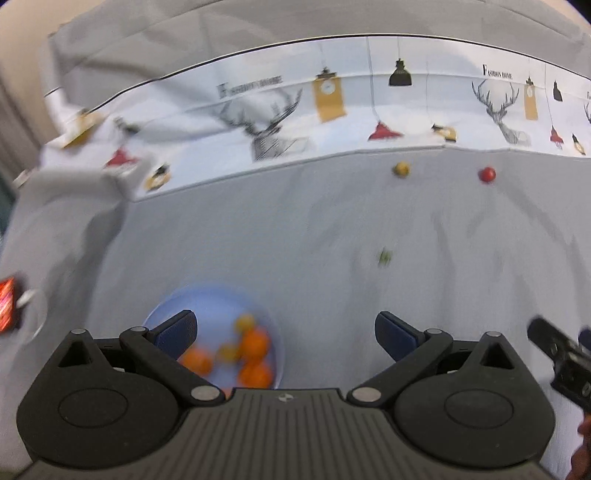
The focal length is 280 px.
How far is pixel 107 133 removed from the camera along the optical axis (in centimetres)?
41.9

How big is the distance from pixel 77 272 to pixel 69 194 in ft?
0.410

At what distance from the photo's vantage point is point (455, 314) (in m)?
0.309

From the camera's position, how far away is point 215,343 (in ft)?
1.065

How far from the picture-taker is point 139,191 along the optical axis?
50.2 centimetres

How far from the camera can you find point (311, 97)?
0.509 m

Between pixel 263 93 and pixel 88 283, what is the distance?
47.3cm

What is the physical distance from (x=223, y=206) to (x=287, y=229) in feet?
0.409

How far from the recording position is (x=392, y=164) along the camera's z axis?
465mm

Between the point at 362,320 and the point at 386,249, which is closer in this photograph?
the point at 362,320

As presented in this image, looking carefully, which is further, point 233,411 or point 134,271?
point 134,271

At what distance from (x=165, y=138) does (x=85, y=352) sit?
557 millimetres

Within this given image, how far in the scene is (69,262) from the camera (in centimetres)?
29.9

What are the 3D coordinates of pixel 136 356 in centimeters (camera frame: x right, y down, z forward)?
(-4.8, 3.5, 7.3)

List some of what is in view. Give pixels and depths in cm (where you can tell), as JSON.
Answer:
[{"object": "blue bowl", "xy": [159, 317]}, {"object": "grey bed", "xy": [258, 240], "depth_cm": 41.2}]

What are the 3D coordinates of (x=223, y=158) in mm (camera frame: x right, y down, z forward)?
(-130, -177, 522)

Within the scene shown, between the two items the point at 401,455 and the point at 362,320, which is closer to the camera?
the point at 401,455

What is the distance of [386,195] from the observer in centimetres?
42.9
